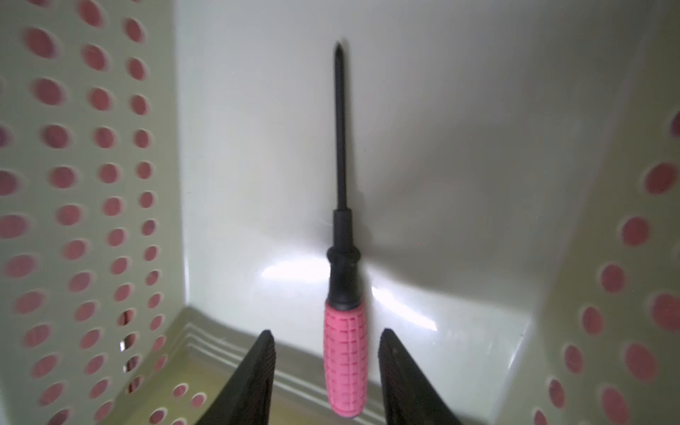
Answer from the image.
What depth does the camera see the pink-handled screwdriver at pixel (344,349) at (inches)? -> 4.5 in.
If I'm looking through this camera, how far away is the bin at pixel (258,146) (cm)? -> 12.0 cm.
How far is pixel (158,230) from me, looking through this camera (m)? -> 0.137 m.
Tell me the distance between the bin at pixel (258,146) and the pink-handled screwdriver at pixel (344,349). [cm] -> 10.1 cm.
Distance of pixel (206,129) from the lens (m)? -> 0.126 m.
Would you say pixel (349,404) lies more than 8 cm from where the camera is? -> Yes.
